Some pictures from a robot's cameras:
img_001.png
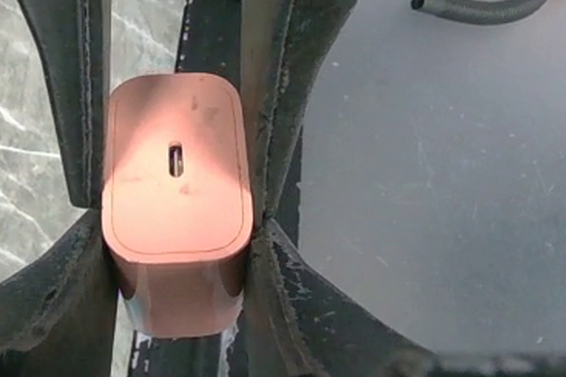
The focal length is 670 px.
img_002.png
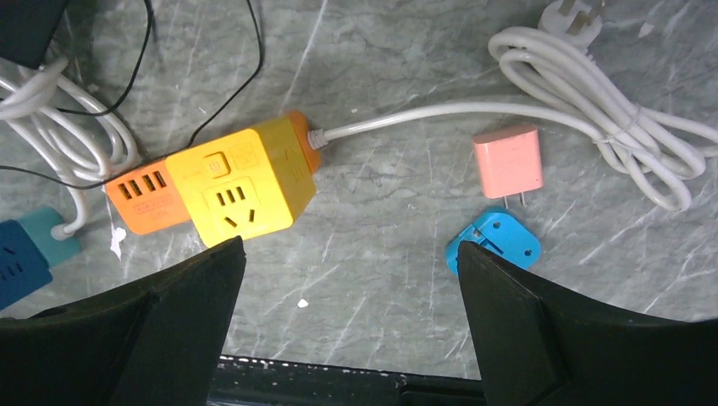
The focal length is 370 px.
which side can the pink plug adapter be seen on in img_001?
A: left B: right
A
